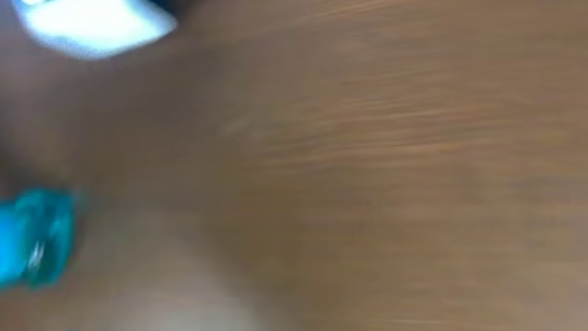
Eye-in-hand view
| lens-to-point at (509, 211) distance (inches) | 11.4 |
| the point at (258, 283) depth estimate (inches) | 14.6 |
| depth reading for the point at (136, 300) (inches) | 16.8 |
| the point at (378, 86) z-depth (inches) | 12.8 |
| lens-to-point at (456, 309) distance (inches) | 12.0 |
| the point at (464, 17) distance from viewpoint (inches) | 11.8 |
| depth at the point at (103, 7) (inches) | 14.2 |
